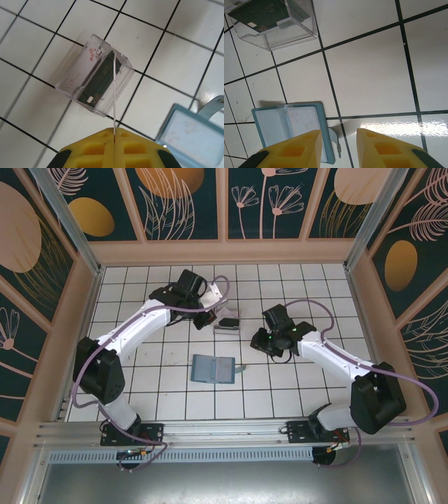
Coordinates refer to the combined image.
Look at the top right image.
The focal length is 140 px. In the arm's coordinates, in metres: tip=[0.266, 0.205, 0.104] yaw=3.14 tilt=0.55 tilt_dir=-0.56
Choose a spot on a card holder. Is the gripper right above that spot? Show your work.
Card holder: at (299, 120)
Going straight down, the gripper lands at: (372, 100)
Offset right in the image ≈ -0.115 m
Offset up in the image ≈ -0.045 m
Image right, in the arm's axes = (cos(yaw), sin(yaw)) = (cos(3.14), sin(3.14)) = (-1.000, 0.002)
Image up, in the arm's axes = (-sin(yaw), cos(yaw)) = (-0.002, -1.000)
Move = offset right × image right + offset up × image up = -0.115 × (-1.000, 0.002) + (-0.045) × (-0.002, -1.000) = (0.115, 0.045) m
New position = tip + move = (0.266, 0.205) + (0.115, 0.045) = (0.381, 0.250) m
Distance to move = √(0.115² + 0.045²) = 0.123 m
Lined up (within 0.02 m)? 0.123 ≥ 0.02, so no
